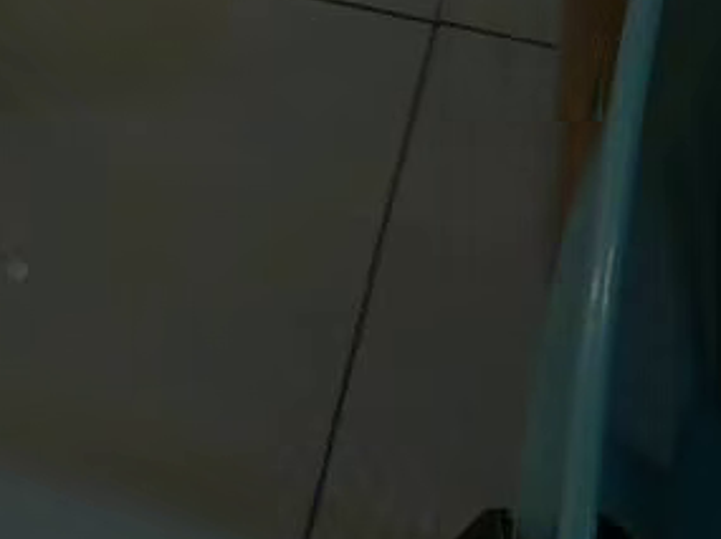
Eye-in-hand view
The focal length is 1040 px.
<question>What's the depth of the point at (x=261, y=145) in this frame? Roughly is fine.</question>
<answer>0.86 meters.</answer>
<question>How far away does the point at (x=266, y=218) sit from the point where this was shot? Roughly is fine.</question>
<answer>Approximately 0.83 meters.</answer>
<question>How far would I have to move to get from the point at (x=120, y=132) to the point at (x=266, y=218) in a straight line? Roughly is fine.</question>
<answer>Looks like 0.15 meters.</answer>
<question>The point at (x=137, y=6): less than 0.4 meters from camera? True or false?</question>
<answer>false</answer>
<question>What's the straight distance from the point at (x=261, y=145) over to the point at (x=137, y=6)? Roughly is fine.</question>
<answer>Somewhere around 0.17 meters.</answer>
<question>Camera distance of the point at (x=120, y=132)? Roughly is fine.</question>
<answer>I'd estimate 0.87 meters.</answer>
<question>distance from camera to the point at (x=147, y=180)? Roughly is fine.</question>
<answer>Estimated at 0.86 meters.</answer>
